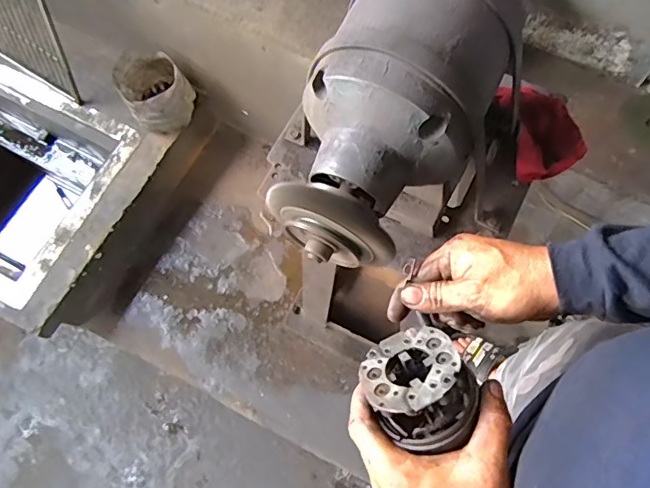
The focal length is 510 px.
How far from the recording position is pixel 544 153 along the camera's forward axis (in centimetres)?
60.7

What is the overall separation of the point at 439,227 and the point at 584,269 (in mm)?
250

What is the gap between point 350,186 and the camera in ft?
1.421

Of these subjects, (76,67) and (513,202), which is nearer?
(513,202)

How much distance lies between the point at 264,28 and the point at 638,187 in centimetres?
75.3

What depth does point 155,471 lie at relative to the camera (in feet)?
6.557

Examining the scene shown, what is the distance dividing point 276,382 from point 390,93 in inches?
40.02

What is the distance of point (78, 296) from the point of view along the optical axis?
51.54 inches

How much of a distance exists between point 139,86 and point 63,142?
43.9cm

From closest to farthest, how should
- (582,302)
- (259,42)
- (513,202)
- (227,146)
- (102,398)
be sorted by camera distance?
(582,302)
(513,202)
(259,42)
(227,146)
(102,398)

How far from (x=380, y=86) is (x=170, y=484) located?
1.990 meters

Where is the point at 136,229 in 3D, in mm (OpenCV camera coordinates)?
(-489, -38, 1370)

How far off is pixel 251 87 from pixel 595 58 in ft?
2.470

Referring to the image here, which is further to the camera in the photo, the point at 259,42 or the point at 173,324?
the point at 173,324

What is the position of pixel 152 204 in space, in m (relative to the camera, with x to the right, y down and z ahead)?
(-0.457, -0.104, 1.394)

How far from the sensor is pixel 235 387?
1.305m

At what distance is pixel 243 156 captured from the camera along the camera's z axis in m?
1.524

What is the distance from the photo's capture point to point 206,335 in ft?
4.434

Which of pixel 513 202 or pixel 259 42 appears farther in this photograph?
pixel 259 42

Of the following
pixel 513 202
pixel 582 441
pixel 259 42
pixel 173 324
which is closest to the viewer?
pixel 582 441

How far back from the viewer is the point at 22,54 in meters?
1.475

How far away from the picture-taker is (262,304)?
4.485 feet

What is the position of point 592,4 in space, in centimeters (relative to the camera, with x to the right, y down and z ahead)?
(42.8, -38.3, 80.1)
